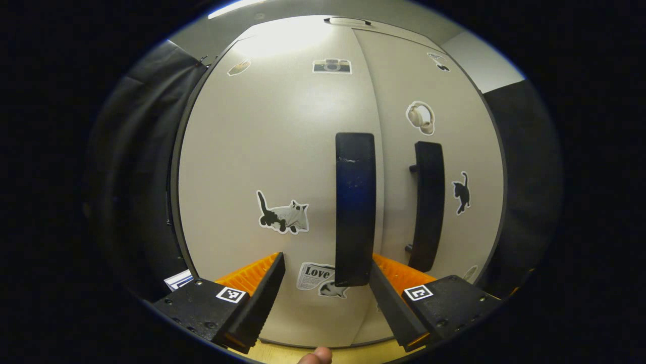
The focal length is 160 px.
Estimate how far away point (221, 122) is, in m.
0.164
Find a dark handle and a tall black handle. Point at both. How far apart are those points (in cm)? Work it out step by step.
Dark handle: pixel (429, 167), depth ≈ 12.1 cm
Tall black handle: pixel (355, 143), depth ≈ 11.6 cm
Gap across the image ≈ 7.4 cm
Depth gap = 12.1 - 11.6 = 0.5 cm
Straight-line distance = √(gap across the image² + depth gap²) = √(7.4² + 0.5²) = 7.4 cm
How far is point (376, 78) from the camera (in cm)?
16.8
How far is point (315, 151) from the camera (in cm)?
15.9
